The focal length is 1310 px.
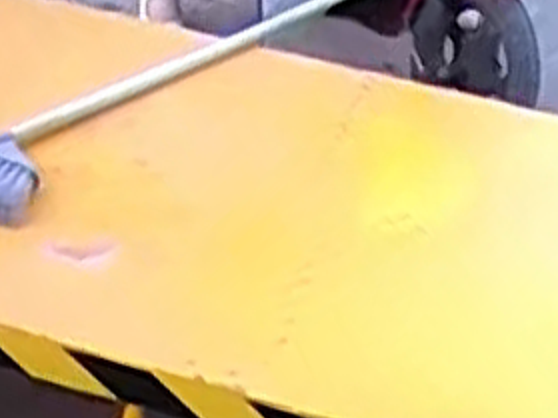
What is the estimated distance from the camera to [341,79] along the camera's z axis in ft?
5.767

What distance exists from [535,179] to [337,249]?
1.057ft

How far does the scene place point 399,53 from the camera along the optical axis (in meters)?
2.520

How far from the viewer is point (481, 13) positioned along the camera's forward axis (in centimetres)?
237.7

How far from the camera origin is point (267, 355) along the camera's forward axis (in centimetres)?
125.7

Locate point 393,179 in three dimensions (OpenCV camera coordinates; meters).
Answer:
(0.137, -0.036, 1.611)

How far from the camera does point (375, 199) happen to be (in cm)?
157.9

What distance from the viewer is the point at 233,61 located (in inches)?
67.90

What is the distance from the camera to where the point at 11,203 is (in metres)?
1.411

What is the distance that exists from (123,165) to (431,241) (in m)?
0.363

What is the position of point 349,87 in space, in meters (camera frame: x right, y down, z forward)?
(0.091, -0.159, 1.744)

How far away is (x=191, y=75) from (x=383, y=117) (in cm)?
25.2

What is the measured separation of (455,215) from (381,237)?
111 millimetres

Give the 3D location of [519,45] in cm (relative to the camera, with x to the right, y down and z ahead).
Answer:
(40.9, -28.0, 231.3)

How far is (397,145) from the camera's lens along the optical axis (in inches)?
66.14

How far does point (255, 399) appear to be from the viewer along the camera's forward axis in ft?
4.005
